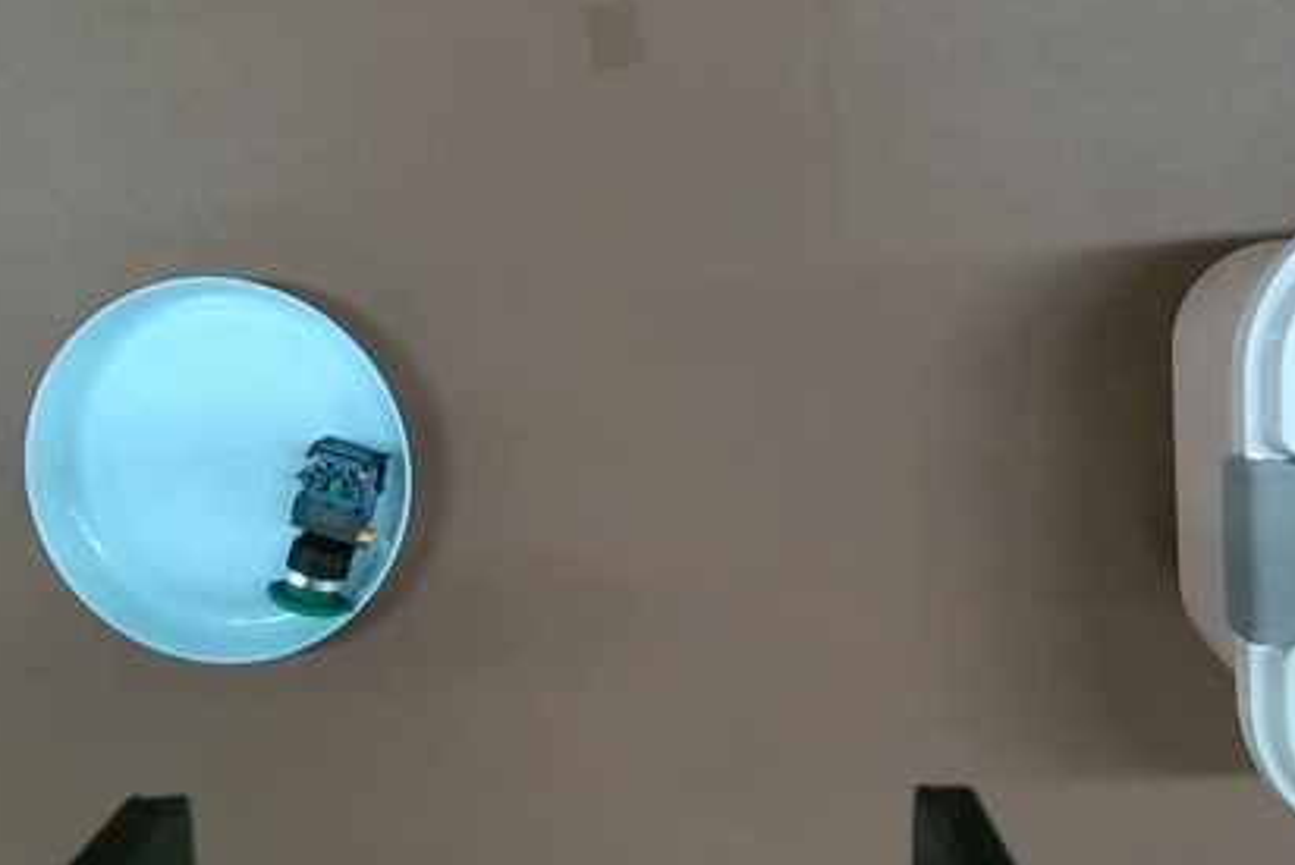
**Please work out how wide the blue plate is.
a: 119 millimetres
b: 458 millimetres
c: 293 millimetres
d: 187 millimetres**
d

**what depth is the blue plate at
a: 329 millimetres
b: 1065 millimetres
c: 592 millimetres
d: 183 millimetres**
c

